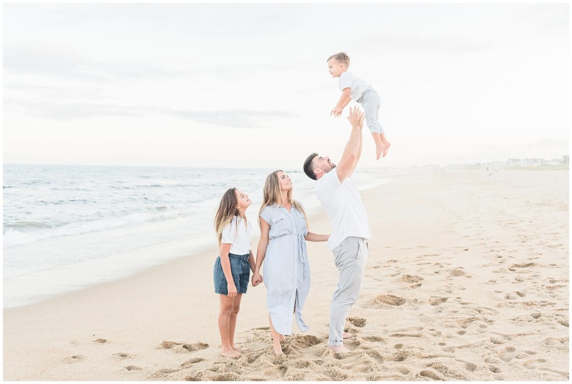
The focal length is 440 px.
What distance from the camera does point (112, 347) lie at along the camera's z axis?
4.40 m

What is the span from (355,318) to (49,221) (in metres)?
13.2

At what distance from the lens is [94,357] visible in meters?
4.15

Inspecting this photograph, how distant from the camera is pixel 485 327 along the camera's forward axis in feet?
14.6

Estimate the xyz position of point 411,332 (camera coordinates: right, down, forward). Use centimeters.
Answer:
(127, 141, 440)

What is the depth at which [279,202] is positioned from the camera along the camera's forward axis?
401 centimetres

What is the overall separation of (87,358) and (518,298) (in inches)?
189

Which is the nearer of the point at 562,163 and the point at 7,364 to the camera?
the point at 7,364

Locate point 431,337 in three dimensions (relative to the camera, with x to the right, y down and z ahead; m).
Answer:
(1.42, 1.42, 4.27)

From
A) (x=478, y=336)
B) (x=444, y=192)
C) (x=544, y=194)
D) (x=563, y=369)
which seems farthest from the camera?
(x=444, y=192)

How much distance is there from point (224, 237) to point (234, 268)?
31 centimetres

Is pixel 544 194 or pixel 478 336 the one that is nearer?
pixel 478 336

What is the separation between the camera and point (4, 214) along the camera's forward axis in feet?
54.2

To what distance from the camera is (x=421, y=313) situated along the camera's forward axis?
4.94m

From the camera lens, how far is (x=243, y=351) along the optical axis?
4.14 meters

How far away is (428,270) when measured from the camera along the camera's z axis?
662cm

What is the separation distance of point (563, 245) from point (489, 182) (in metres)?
24.4

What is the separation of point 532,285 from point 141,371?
188 inches

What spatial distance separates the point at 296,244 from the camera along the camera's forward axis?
4004 millimetres

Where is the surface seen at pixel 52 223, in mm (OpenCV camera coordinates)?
(-7749, 1037, 14500)

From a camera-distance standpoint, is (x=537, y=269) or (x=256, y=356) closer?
(x=256, y=356)

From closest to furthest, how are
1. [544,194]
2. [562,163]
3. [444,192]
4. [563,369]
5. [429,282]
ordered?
[563,369] < [429,282] < [544,194] < [444,192] < [562,163]

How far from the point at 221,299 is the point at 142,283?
3297mm
